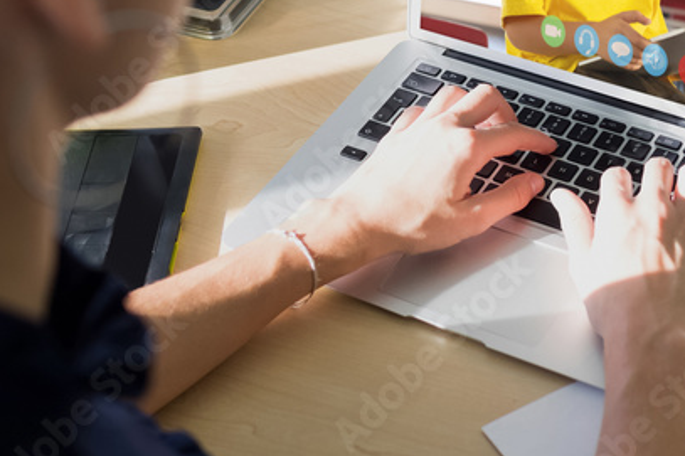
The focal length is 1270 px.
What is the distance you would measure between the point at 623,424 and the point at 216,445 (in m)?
0.27

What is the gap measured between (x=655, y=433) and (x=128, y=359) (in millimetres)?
321

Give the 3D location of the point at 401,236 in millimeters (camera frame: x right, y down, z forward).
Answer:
(44, 6, 940)

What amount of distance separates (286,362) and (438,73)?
0.32 metres

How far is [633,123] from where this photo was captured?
1.00 metres

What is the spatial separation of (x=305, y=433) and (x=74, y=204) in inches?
11.8

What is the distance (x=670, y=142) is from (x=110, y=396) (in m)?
0.51

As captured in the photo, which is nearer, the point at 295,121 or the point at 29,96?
the point at 29,96

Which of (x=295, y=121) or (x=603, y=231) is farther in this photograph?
(x=295, y=121)

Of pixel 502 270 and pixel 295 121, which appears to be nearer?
pixel 502 270

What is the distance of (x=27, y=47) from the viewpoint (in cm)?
53

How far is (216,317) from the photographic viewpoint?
905 millimetres

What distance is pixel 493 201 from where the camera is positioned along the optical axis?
95 cm

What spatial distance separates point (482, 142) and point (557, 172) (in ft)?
0.22

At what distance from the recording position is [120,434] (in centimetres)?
63

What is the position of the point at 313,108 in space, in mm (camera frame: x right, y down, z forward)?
(-25, -105, 1122)

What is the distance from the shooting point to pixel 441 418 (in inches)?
33.9

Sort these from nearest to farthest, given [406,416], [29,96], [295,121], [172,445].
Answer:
1. [29,96]
2. [172,445]
3. [406,416]
4. [295,121]

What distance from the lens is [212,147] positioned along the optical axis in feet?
3.60

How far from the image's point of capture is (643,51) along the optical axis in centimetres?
99

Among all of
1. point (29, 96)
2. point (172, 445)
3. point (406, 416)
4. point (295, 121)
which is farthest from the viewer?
point (295, 121)

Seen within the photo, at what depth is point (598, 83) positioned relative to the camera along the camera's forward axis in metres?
1.03

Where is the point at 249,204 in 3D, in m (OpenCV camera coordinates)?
(-0.07, -0.02, 1.04)
